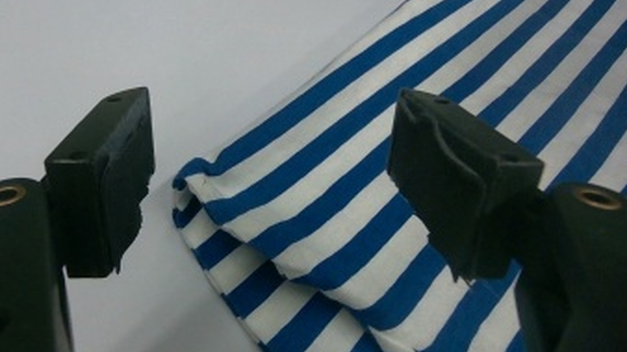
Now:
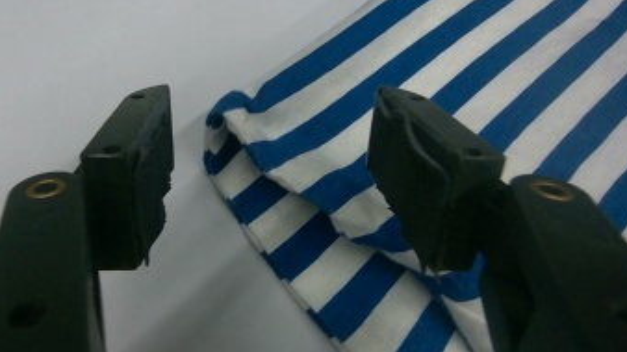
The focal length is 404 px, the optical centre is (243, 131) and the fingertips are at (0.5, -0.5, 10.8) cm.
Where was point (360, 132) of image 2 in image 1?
[305, 189]
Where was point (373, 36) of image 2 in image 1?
[315, 106]
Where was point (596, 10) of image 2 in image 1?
[505, 78]
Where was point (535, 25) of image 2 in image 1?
[453, 92]
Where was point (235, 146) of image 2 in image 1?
[197, 205]
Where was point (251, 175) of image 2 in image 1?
[211, 228]
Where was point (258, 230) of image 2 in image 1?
[217, 275]
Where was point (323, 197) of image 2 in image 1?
[266, 245]
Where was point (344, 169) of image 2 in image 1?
[287, 221]
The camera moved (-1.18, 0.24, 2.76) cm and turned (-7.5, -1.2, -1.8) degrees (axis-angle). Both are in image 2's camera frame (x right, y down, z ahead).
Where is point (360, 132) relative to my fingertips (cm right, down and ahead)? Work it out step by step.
Same point in image 1: (305, 189)
Lens distortion: small
Without the rotation = (305, 189) rotated by (7.5, 1.2, 1.8) degrees = (312, 138)
Parallax in x = 312 − 360 = -48 px
Pixels from centre = 312 − 243 = 69 px
Depth = (focal length × move right − pixels from centre × move ahead) ÷ parallax = (404 × (-1.18) − 69 × 2.76) ÷ (-48) = (-476.72 − 190.44) ÷ (-48) = -667.16 ÷ (-48) = 13.9 cm
Right of the camera = (x − centre x) × depth ÷ focal length = (360 − 243) × 13.9 ÷ 404 = 4.0 cm
Down from the camera = (y − centre y) × depth ÷ focal length = (132 − 131) × 13.9 ÷ 404 = 0.0 cm
From the fingertips = (right, down, depth) − fingertips = (4.0, 0.0, 13.9) − (0.5, -0.5, 10.8) = (3.5, 0.5, 3.1) cm
Between the fingers? no
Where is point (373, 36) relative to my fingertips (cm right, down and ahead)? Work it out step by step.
Same point in image 1: (315, 106)
Lens distortion: small
Without the rotation = (315, 106) rotated by (7.5, 1.2, 1.8) degrees = (327, 54)
Parallax in x = 327 − 373 = -46 px
Pixels from centre = 327 − 243 = 84 px
Depth = (focal length × move right − pixels from centre × move ahead) ÷ parallax = (404 × (-1.18) − 84 × 2.76) ÷ (-46) = (-476.72 − 231.84) ÷ (-46) = -708.56 ÷ (-46) = 15.4 cm
Right of the camera = (x − centre x) × depth ÷ focal length = (373 − 243) × 15.4 ÷ 404 = 5.0 cm
Down from the camera = (y − centre y) × depth ÷ focal length = (36 − 131) × 15.4 ÷ 404 = -3.6 cm
From the fingertips = (right, down, depth) − fingertips = (5.0, -3.6, 15.4) − (0.5, -0.5, 10.8) = (4.5, -3.1, 4.6) cm
Between the fingers? no
